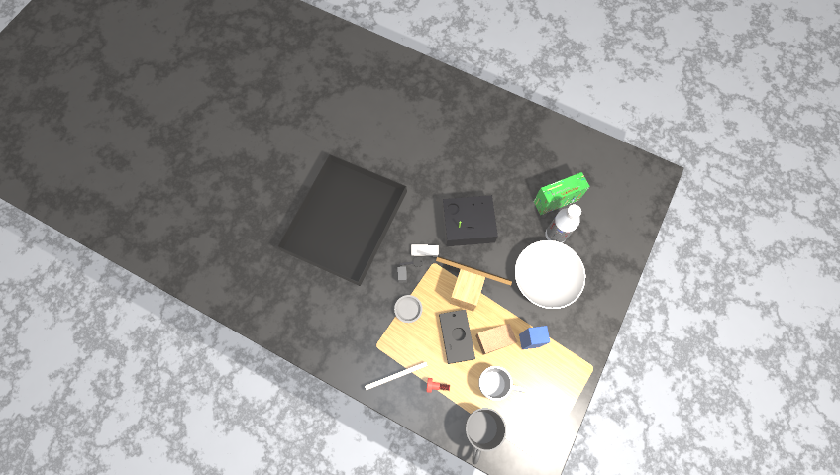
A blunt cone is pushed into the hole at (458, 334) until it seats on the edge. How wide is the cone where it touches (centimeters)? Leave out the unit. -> 3.1
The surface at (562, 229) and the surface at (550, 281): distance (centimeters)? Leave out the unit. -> 13.9
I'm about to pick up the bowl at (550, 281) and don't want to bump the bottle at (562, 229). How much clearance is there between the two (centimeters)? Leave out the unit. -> 1.0
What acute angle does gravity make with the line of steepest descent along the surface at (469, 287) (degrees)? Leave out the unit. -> 90
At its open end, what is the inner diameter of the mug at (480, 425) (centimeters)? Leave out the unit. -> 7.6
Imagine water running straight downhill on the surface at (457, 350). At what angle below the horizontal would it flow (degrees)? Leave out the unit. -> 1
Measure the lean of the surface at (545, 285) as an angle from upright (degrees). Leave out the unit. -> 90
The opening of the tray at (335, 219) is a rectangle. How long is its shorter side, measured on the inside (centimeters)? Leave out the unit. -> 21.0
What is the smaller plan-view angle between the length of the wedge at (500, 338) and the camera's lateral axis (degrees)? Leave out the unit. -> 20
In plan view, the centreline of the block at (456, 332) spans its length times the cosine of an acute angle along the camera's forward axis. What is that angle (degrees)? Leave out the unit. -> 9
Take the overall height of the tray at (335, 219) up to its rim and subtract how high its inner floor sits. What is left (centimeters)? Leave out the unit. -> 3.5
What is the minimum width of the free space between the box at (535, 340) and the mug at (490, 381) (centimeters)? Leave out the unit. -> 6.7
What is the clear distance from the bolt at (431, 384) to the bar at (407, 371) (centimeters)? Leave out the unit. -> 2.5
